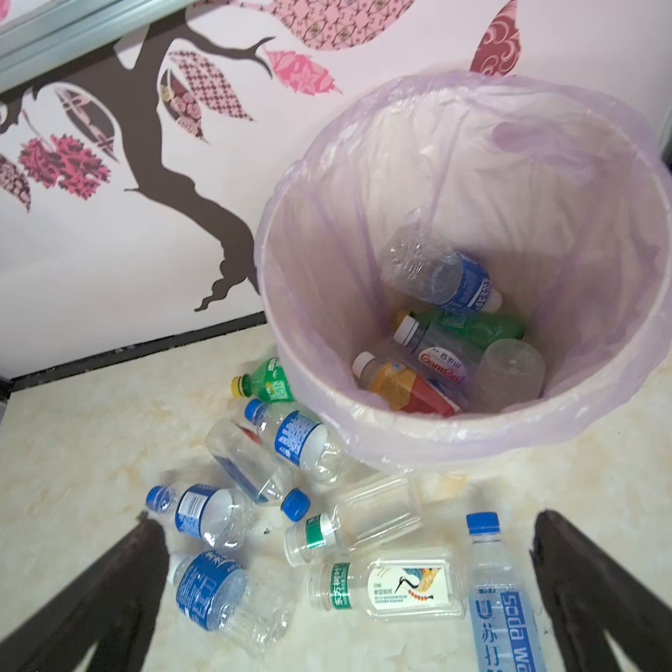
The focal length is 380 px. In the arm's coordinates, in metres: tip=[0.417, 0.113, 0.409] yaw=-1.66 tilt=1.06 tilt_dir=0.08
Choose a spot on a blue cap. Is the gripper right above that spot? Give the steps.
Blue cap: at (294, 507)
Spot straight below the gripper: (443, 562)
Gap right in the picture ≈ -0.168 m
Gap up in the picture ≈ 0.055 m
Picture right, in the arm's axes = (cos(yaw), sin(yaw)) = (cos(-1.66), sin(-1.66)) = (-0.089, -0.996)
Picture up, in the arm's axes = (-sin(yaw), cos(yaw)) = (0.996, -0.089)
Move = gap right × picture right + gap up × picture up = -0.168 × (-0.089, -0.996) + 0.055 × (0.996, -0.089) = (0.070, 0.162) m
New position = tip + move = (0.417, 0.113) + (0.070, 0.162) = (0.487, 0.275) m
Length of the move = √(0.070² + 0.162²) = 0.176 m
Lined up (within 0.02 m)? 0.176 ≥ 0.02, so no
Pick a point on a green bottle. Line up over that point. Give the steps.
Green bottle: at (265, 386)
Spot straight below the gripper: (443, 562)
Gap right in the picture ≈ -0.211 m
Gap up in the picture ≈ 0.196 m
Picture right, in the arm's axes = (cos(yaw), sin(yaw)) = (cos(-1.66), sin(-1.66)) = (-0.089, -0.996)
Picture up, in the arm's axes = (-sin(yaw), cos(yaw)) = (0.996, -0.089)
Move = gap right × picture right + gap up × picture up = -0.211 × (-0.089, -0.996) + 0.196 × (0.996, -0.089) = (0.214, 0.193) m
New position = tip + move = (0.417, 0.113) + (0.214, 0.193) = (0.631, 0.306) m
Length of the move = √(0.214² + 0.193²) = 0.288 m
Lined up to begin with (within 0.02 m)? 0.288 ≥ 0.02, so no
